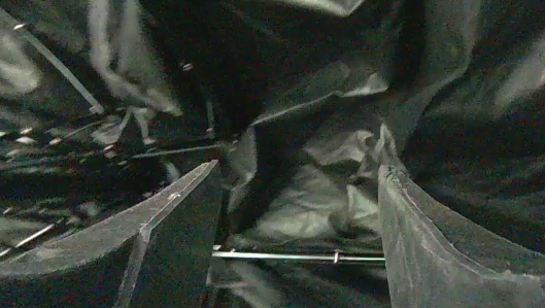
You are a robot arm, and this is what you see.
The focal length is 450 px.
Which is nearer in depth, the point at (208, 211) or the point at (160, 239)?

point at (160, 239)

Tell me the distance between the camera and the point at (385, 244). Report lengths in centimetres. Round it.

13

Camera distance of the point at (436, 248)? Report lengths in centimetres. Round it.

8

